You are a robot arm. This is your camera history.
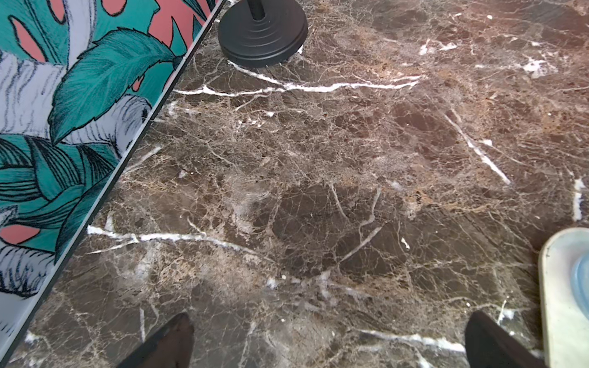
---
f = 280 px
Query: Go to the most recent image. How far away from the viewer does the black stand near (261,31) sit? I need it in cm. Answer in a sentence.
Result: Along the camera's viewing axis, the black stand near (261,31) is 33.2 cm out.
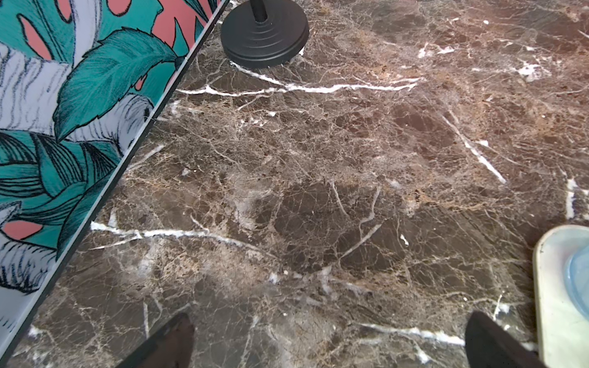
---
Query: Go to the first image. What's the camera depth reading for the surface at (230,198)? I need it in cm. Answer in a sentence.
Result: The distance from the camera to the surface at (230,198) is 27.5 cm.
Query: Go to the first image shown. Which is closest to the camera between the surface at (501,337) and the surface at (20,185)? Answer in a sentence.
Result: For the surface at (501,337) versus the surface at (20,185), closer to the camera is the surface at (501,337).
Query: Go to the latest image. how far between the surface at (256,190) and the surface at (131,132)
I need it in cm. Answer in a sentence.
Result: The direct distance between the surface at (256,190) and the surface at (131,132) works out to 21.4 cm.
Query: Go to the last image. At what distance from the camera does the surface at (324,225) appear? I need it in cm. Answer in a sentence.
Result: The distance from the camera to the surface at (324,225) comes out to 25.2 cm.
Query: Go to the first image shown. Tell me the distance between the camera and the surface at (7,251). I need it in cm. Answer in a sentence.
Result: The surface at (7,251) lies at roughly 29.2 cm from the camera.
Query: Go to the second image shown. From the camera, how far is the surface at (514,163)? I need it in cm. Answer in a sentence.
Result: The camera sees the surface at (514,163) at a depth of 24.1 cm.
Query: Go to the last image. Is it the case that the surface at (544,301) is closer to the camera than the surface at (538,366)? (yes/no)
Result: No
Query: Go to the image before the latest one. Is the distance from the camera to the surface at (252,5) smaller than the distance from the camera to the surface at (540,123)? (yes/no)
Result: No
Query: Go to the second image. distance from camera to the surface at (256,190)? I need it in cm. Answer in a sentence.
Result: The surface at (256,190) appears at a camera distance of 27.8 cm.
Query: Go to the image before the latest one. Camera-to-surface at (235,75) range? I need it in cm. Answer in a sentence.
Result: In camera coordinates, the surface at (235,75) has a depth of 33.9 cm.
